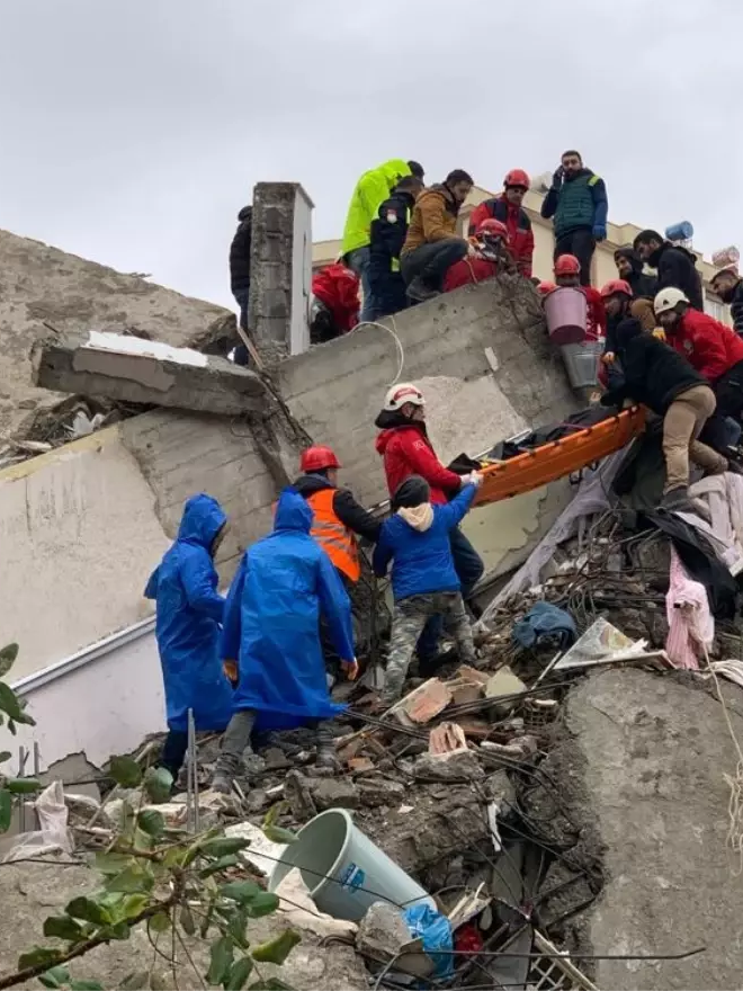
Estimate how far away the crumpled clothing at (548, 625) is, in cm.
693.4
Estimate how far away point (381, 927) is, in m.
4.301
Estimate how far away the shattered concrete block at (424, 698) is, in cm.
650.0
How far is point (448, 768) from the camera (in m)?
5.574
